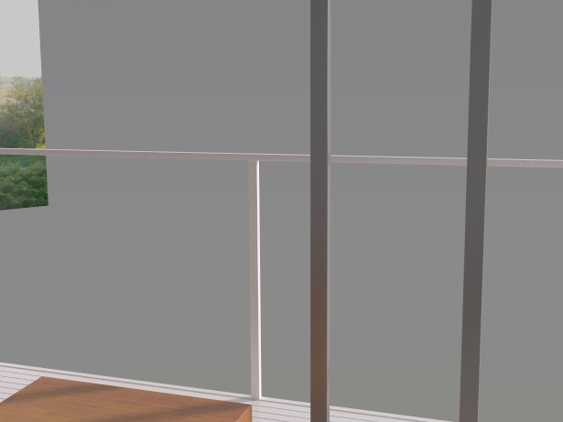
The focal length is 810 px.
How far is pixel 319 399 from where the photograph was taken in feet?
7.91

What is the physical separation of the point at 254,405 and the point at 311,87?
1.53m

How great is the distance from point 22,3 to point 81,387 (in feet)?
70.4

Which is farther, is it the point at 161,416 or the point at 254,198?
the point at 254,198

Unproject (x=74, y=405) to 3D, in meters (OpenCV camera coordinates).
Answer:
(-0.53, 0.50, 2.06)

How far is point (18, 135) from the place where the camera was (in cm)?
2212

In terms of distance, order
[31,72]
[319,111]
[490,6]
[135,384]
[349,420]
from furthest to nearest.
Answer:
1. [31,72]
2. [135,384]
3. [349,420]
4. [319,111]
5. [490,6]

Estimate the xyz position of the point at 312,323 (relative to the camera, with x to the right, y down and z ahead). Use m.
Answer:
(0.09, 0.33, 2.38)

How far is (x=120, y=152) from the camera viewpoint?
3.32 meters

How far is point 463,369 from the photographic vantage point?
91.0 inches

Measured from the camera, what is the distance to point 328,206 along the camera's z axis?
7.59 feet

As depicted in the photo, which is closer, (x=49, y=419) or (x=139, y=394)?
(x=49, y=419)

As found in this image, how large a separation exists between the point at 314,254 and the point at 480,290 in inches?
18.2

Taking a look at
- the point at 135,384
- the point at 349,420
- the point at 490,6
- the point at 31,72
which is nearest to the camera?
the point at 490,6

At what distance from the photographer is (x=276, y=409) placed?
3239mm

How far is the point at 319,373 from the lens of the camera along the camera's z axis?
2.40 meters

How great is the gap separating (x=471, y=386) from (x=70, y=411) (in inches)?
43.2

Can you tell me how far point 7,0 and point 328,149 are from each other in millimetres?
21314

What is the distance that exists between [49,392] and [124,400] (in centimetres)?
22

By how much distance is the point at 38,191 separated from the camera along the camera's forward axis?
22658 mm

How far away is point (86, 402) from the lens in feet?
6.82

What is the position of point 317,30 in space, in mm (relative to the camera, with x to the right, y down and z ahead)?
(97, -495, 2231)

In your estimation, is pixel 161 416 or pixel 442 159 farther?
pixel 442 159
